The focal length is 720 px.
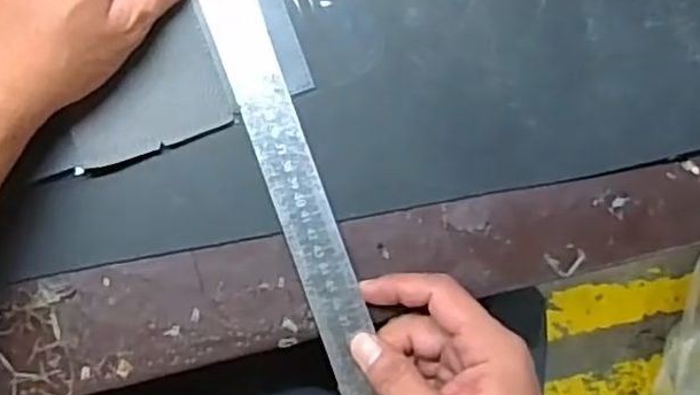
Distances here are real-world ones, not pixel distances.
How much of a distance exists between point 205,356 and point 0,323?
10.7cm

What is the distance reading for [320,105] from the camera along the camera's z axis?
0.40 meters

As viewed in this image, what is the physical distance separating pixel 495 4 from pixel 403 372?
21.2 centimetres

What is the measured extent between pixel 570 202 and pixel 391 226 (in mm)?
107

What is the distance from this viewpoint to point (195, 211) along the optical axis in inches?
15.65

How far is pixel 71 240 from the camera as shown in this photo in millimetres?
391

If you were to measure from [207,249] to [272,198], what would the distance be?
0.148ft

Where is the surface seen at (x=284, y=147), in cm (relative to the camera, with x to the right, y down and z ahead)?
(-3.6, -2.8, 39.7)

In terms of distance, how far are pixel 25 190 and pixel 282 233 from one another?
13.7cm

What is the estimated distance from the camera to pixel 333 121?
40.2 centimetres

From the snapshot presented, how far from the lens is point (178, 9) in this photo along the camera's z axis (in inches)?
15.39

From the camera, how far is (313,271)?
399mm

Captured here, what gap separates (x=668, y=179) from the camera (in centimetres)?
42.3

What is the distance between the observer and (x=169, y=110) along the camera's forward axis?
39.3 centimetres

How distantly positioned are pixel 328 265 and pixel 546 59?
172 millimetres

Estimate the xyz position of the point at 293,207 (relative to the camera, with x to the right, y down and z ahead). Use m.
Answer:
(-0.031, 0.005, 0.397)

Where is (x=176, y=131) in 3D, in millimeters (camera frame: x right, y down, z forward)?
(-94, -36, 393)

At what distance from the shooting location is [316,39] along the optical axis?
401 mm
